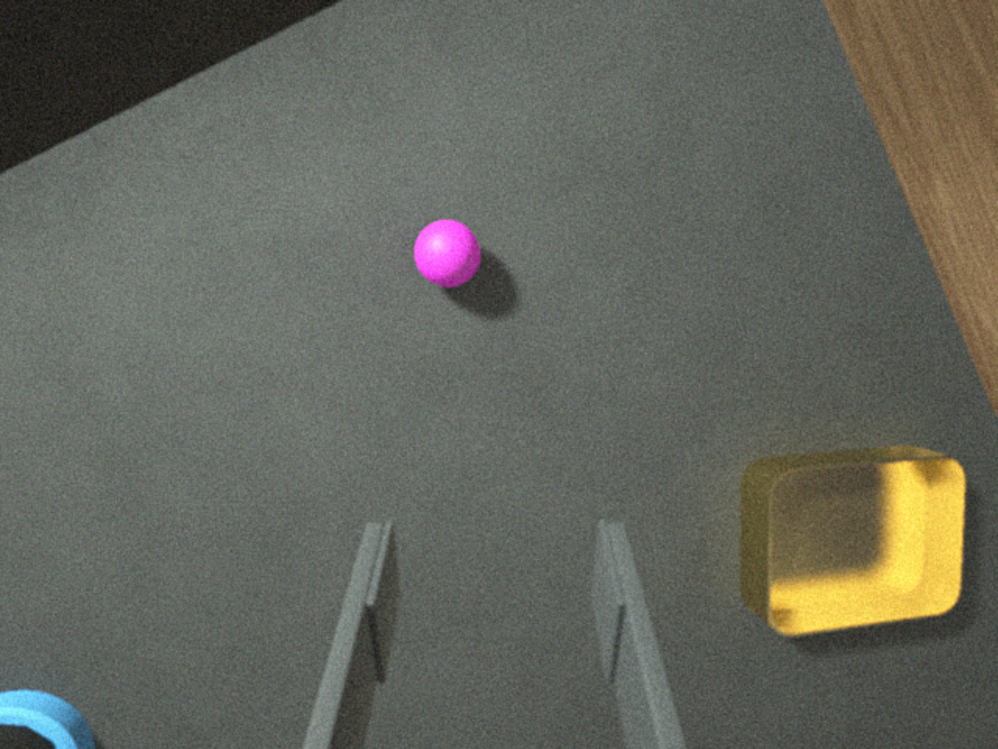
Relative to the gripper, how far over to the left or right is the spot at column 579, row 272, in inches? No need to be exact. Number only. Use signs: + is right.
2
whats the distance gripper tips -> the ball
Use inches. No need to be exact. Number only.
11
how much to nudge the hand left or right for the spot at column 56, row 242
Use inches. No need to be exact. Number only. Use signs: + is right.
-11
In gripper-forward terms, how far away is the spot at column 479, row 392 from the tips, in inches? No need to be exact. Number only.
11
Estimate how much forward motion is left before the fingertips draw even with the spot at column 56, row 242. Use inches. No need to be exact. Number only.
11
